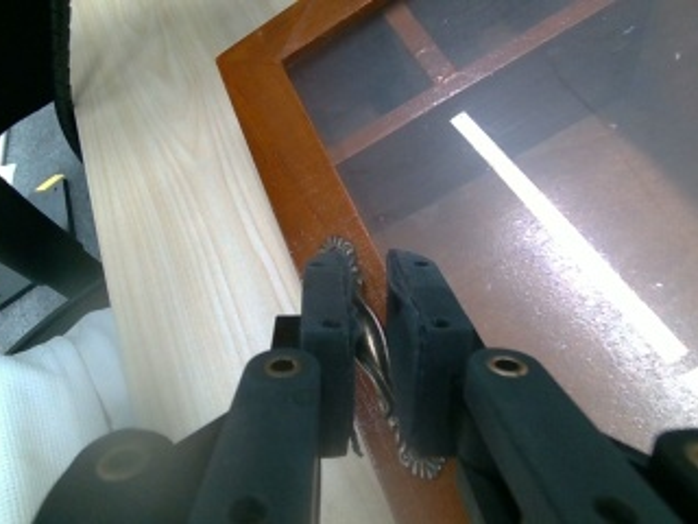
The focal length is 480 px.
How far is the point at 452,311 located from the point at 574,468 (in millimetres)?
33

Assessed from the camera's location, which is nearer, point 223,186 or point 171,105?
point 223,186

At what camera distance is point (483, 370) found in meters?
0.07

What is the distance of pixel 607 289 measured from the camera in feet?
0.49

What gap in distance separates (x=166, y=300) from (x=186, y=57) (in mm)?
161

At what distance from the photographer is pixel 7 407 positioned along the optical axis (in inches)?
10.54

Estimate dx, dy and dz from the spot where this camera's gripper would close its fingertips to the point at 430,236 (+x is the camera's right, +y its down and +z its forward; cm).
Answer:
(2.8, -1.6, 6.7)

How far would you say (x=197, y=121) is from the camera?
0.26 m

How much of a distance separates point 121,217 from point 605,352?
0.771 feet

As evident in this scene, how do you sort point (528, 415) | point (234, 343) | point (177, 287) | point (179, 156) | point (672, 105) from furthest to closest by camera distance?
point (179, 156)
point (177, 287)
point (234, 343)
point (672, 105)
point (528, 415)

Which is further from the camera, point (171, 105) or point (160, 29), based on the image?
point (160, 29)

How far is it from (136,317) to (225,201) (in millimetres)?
71

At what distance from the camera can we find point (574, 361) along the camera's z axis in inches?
5.58

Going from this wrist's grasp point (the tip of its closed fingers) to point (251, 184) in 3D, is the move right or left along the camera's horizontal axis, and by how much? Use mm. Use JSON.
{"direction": "left", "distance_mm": 50}

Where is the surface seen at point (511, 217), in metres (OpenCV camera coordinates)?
(0.058, -0.016, 0.174)

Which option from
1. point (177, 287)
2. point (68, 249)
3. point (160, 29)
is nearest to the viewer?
point (177, 287)

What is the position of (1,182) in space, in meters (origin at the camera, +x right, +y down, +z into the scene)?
(-0.305, -0.070, 0.397)

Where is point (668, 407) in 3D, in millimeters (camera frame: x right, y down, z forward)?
(80, 37, 123)

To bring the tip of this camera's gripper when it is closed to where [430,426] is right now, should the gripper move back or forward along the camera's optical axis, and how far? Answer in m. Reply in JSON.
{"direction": "back", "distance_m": 0.031}

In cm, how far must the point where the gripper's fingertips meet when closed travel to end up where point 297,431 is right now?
5.8

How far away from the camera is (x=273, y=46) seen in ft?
0.55

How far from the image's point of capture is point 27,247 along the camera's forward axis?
454mm

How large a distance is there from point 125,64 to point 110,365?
0.20 m

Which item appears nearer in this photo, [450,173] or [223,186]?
[450,173]

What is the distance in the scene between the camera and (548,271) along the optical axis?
0.16m

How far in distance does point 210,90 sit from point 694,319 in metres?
0.25

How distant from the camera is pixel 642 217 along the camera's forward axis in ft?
0.53
